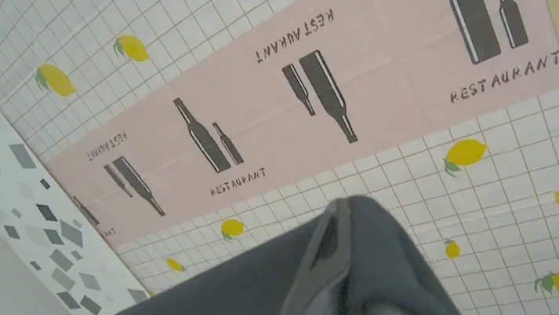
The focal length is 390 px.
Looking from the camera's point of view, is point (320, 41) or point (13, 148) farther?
point (13, 148)

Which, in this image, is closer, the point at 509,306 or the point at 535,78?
the point at 535,78

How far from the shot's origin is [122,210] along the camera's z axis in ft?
3.751

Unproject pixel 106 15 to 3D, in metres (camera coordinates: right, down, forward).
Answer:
(-0.351, -0.291, 0.860)

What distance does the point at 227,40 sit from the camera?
768 millimetres

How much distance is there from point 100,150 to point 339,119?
65.8cm

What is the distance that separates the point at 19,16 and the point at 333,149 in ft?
2.571

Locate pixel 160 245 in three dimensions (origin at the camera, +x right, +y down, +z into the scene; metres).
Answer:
(-0.333, 0.252, 1.147)

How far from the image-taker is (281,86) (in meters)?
0.761

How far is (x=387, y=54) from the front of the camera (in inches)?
25.53

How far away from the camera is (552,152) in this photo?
590 millimetres

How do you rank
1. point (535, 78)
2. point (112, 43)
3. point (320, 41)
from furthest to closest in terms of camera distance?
point (112, 43) → point (320, 41) → point (535, 78)

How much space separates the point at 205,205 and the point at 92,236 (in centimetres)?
48.4

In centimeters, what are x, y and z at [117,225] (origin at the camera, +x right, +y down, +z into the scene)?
(-46.3, 19.8, 118.5)

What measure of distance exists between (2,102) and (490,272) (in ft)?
4.268

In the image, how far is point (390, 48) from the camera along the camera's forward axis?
0.643 metres

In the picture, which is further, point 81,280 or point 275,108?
point 81,280

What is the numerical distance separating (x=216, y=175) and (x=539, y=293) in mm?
752

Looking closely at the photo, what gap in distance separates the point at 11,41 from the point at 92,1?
30.3 centimetres

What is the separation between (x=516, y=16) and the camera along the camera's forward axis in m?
0.540

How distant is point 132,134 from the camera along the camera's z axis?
990 mm

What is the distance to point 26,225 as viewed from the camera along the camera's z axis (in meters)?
1.395

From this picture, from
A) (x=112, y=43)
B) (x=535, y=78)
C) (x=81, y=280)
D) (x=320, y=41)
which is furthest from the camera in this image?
(x=81, y=280)
